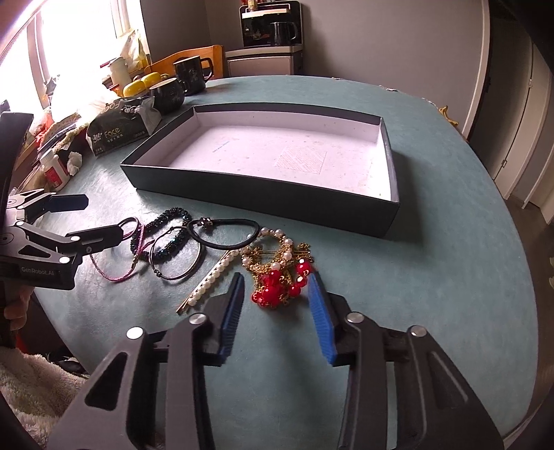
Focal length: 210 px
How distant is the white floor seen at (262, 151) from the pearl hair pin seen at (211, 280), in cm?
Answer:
~16.9 cm
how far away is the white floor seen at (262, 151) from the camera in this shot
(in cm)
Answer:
~24.9 cm
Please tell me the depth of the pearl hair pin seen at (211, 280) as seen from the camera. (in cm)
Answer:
~14.8 cm
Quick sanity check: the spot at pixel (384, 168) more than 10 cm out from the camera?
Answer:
yes
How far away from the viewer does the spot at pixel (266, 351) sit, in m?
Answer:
~0.117 m
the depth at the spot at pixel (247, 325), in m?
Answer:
~0.129 m
